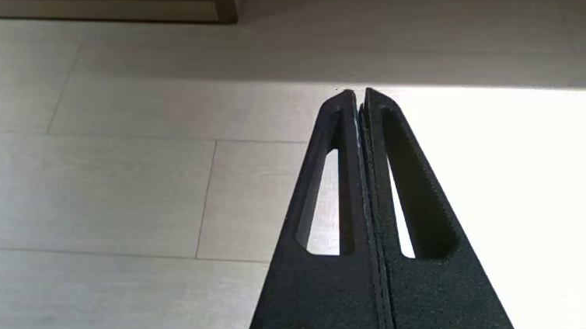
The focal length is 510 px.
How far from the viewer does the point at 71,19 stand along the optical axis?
0.962 meters

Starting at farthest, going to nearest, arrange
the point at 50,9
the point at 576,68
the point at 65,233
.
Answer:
the point at 50,9, the point at 576,68, the point at 65,233

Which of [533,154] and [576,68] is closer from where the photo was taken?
[533,154]

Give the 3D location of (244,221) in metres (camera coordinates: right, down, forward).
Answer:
(-0.072, 0.083, 0.769)

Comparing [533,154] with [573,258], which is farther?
[533,154]

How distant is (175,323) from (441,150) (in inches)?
18.42

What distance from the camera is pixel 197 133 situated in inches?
33.18

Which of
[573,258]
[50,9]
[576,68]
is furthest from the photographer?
[50,9]

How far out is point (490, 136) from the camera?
2.638ft

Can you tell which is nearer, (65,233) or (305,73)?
(65,233)

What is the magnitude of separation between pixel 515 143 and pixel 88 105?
2.355 feet

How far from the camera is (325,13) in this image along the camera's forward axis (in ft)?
3.084

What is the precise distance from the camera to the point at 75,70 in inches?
36.09

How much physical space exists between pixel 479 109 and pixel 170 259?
543 millimetres

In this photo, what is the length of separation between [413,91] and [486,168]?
17.7 centimetres

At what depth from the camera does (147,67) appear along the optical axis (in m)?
0.909

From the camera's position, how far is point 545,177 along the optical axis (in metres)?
0.767

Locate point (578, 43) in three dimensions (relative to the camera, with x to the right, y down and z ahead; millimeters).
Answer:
(514, -218, 874)

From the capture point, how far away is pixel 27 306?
73.4cm

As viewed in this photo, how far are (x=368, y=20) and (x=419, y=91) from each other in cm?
18.1

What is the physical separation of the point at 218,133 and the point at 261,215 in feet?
0.537

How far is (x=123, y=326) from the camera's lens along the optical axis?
712 millimetres

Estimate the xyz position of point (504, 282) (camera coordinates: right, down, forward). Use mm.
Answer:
(293, 162, 702)
